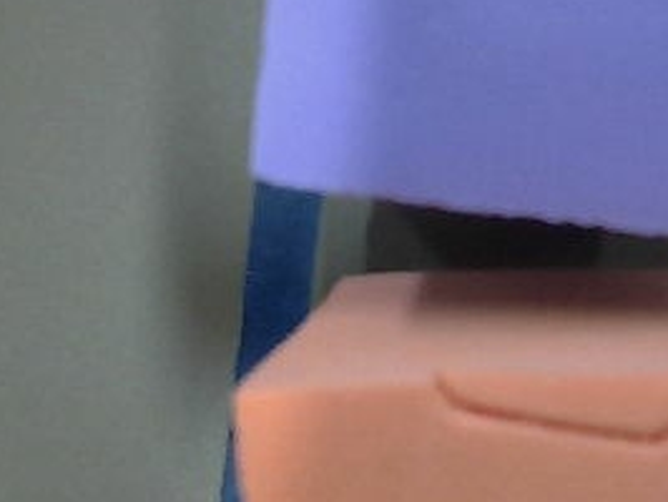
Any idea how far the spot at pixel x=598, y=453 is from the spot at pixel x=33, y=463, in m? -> about 0.116m
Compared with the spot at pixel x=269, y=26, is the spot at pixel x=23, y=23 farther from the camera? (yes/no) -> yes
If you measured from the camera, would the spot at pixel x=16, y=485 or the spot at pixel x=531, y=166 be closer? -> the spot at pixel x=531, y=166
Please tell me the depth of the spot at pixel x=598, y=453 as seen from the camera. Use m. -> about 0.096m
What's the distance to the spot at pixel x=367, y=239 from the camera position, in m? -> about 0.175m
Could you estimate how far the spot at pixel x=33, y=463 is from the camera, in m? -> about 0.189m
